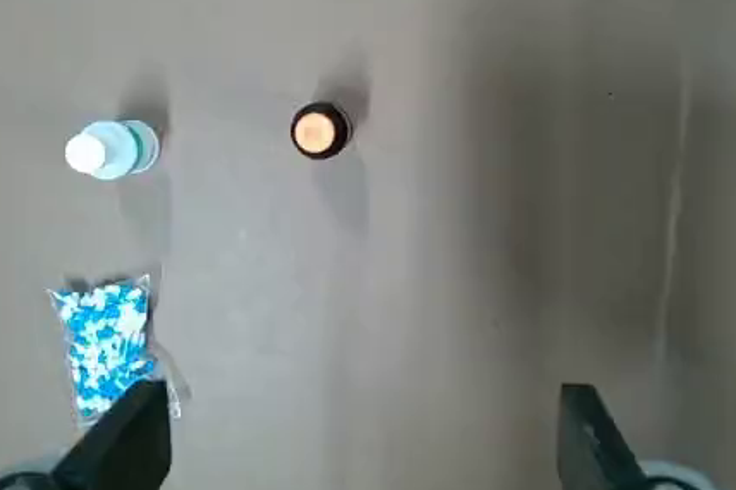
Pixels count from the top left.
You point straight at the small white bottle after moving 218 mm left and 27 mm up.
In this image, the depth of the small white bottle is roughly 504 mm.
